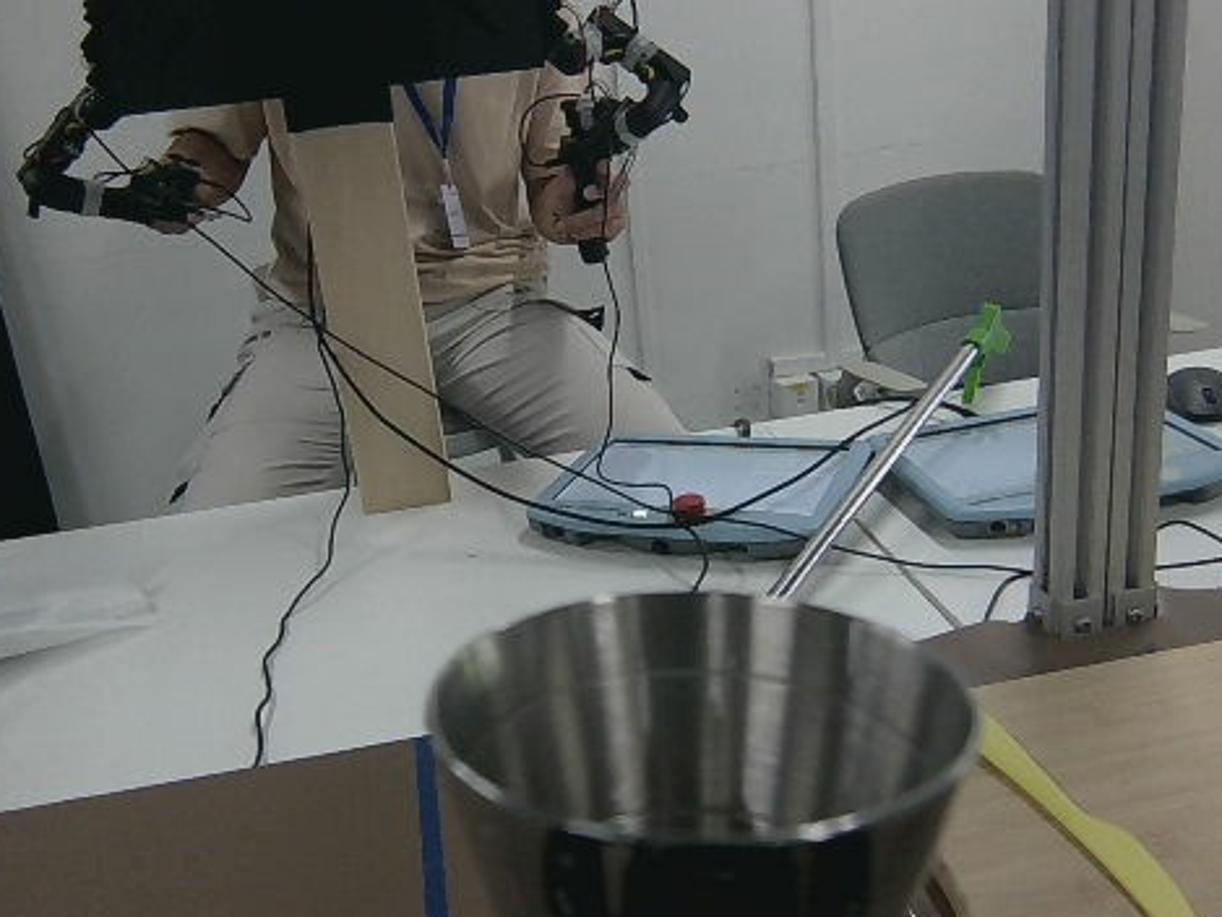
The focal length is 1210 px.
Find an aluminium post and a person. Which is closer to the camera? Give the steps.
Aluminium post: pixel (1111, 201), depth ≈ 62.3 cm
Person: pixel (420, 152), depth ≈ 161.5 cm
Depths: 62.3 < 161.5
Answer: aluminium post
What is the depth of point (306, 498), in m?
1.332
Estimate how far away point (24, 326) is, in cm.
238.0
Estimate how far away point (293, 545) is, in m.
1.219
